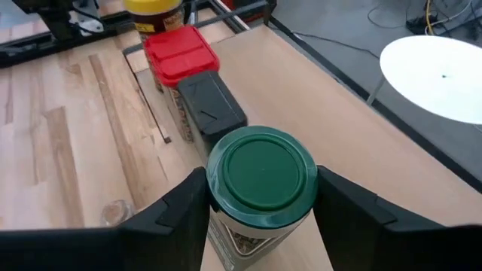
Give your best guess for how wide the lid seen at (261, 172) is.
4.3 centimeters
What depth does the camera see the lid seen at (261, 172) at?
9.4 centimeters
